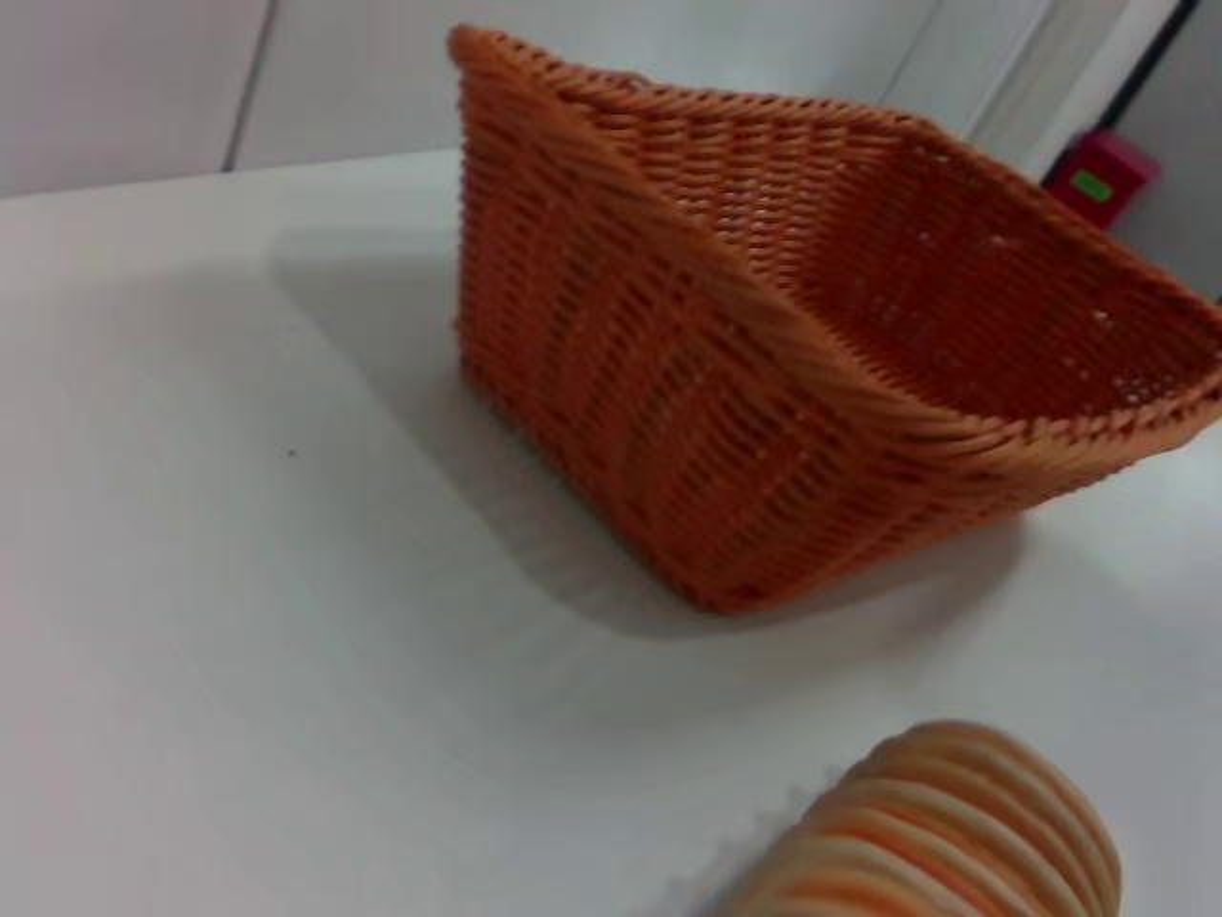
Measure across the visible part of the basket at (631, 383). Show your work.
Real size ≈ 21.8 cm
Edges: (461, 293), (1192, 437)
Size in the image = √((1192 − 461)² + (437 − 293)²) = 745 px
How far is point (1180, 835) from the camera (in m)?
0.34
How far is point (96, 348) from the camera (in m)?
0.31
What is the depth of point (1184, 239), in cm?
248.6
